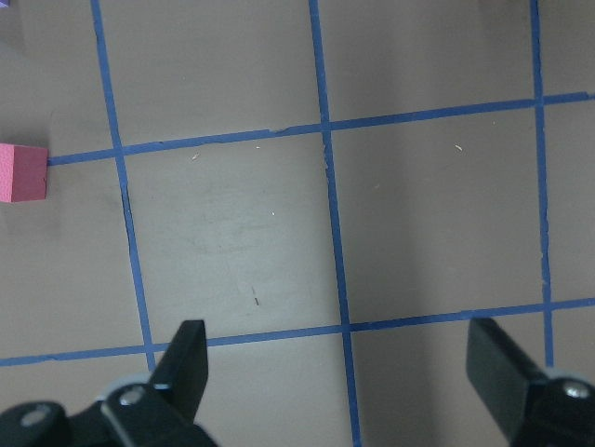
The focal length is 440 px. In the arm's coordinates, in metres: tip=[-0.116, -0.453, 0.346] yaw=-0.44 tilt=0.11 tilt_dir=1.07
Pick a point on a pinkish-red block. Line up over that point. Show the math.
Pinkish-red block: at (23, 163)
Going straight down, the gripper lands at: (320, 224)
Offset right in the picture: about -0.316 m
Offset up in the picture: about 0.075 m
Picture right, in the arm's axes = (cos(yaw), sin(yaw)) = (cos(-0.44), sin(-0.44)) = (0.905, -0.426)
Picture up, in the arm's axes = (-sin(yaw), cos(yaw)) = (0.426, 0.905)
Move = offset right * picture right + offset up * picture up = -0.316 * (0.905, -0.426) + 0.075 * (0.426, 0.905) = (-0.254, 0.202) m
Goal = tip + move = (-0.116, -0.453) + (-0.254, 0.202) = (-0.370, -0.251) m
Distance to move = sqrt((-0.254)^2 + 0.202^2) = 0.325 m
Lined up already (within 0.02 m)? 0.325 >= 0.02, so no
